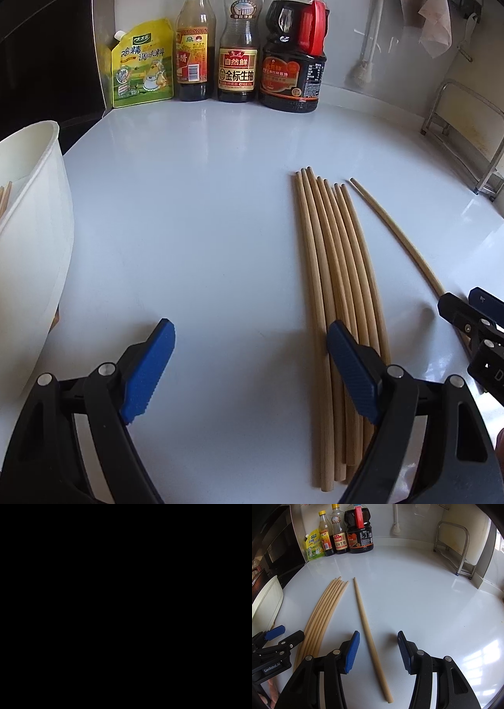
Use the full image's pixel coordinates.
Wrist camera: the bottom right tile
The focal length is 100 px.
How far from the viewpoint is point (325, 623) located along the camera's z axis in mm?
141

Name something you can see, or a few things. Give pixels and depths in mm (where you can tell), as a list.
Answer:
- steel rack [455,551]
- pale wall [417,527]
- glossy white counter [409,592]: 176 mm

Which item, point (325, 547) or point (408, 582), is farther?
point (325, 547)

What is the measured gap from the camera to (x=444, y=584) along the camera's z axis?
190 millimetres

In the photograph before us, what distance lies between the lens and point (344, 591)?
0.190m

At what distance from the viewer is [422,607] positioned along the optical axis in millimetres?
153

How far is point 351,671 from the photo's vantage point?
4.02 inches

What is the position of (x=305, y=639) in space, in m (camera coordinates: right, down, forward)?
(-0.121, 0.045, 0.122)

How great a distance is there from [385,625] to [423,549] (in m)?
0.413

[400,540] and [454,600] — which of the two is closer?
[454,600]

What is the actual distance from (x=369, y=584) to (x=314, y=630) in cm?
14.1

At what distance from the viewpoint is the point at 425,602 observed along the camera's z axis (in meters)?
0.160

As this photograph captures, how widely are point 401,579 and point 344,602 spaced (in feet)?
0.425

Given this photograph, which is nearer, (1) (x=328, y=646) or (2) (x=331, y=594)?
(1) (x=328, y=646)

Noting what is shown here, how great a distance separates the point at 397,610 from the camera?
153 millimetres

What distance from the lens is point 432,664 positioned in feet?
0.214

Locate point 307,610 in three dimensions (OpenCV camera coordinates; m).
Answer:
(-0.153, -0.002, 0.167)

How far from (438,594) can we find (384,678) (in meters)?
0.180
